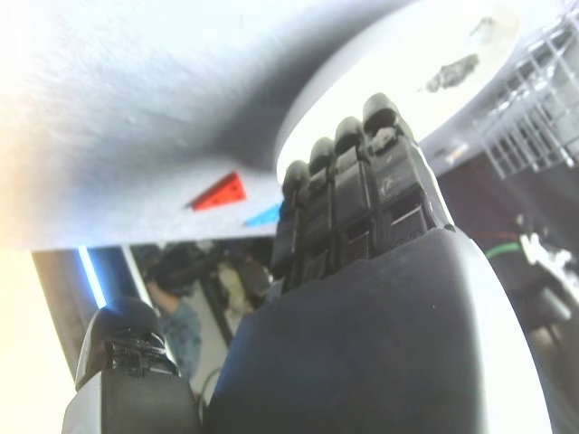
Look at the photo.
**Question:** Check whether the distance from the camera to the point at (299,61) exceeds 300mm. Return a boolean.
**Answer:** False

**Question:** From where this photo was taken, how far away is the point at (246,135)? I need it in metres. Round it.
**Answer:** 0.20

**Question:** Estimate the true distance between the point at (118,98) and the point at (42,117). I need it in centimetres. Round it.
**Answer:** 3

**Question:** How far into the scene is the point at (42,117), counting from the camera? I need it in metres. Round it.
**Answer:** 0.12

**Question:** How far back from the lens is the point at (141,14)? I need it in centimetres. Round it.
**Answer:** 10

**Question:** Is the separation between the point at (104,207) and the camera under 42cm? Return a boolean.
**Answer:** True

